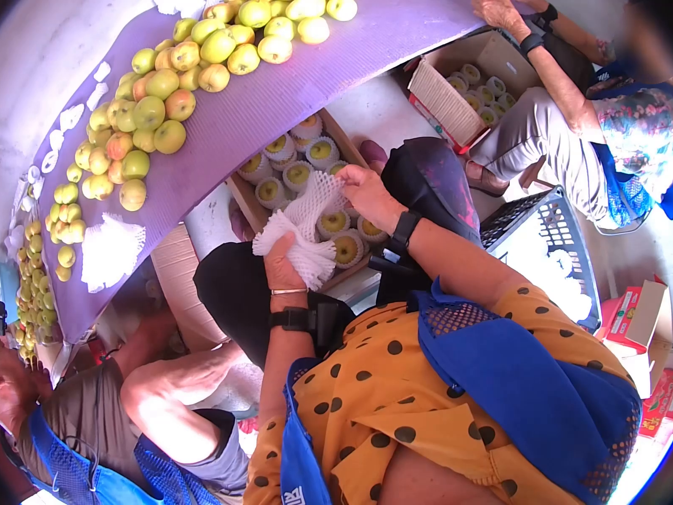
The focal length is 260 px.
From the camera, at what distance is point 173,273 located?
0.610 meters

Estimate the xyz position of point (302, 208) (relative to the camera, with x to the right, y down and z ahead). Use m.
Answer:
(-0.055, -0.070, 0.412)

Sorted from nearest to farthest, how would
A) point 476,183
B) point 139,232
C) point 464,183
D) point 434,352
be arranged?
point 434,352, point 464,183, point 139,232, point 476,183

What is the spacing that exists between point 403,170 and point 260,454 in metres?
0.448

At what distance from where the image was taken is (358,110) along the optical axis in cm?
78.8

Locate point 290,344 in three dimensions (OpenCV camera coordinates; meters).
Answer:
(-0.065, 0.133, 0.351)

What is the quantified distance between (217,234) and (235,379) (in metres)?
0.553

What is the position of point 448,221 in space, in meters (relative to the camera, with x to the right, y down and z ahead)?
(0.167, -0.045, 0.359)

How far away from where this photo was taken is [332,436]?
17.1 centimetres

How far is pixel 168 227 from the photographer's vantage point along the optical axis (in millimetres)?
399

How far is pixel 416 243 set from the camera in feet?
1.148

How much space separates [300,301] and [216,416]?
418mm

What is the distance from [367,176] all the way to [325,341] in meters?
0.261

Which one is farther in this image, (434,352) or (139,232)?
(139,232)

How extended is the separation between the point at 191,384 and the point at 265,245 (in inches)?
13.42

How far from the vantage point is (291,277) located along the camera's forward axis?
0.391 m

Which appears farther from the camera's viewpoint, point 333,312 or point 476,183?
point 476,183

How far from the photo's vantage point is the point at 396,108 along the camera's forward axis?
31.32 inches

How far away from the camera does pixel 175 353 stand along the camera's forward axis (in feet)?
2.437

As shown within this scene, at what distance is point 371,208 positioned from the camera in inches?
14.35

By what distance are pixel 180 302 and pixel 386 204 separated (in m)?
0.586

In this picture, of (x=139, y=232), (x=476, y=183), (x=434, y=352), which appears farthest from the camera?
(x=476, y=183)

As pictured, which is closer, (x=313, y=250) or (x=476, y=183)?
(x=313, y=250)
